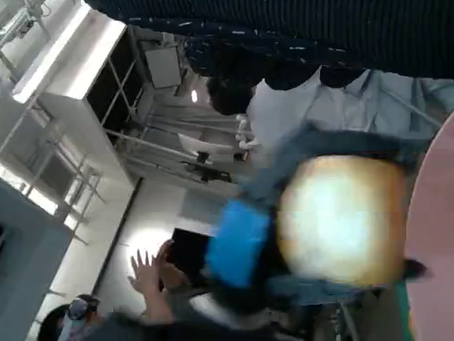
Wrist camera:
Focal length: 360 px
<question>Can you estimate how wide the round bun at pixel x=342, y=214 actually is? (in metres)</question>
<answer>Looks like 0.050 metres.</answer>
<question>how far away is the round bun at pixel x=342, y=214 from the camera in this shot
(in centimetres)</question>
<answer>Maybe 13.8 centimetres.</answer>
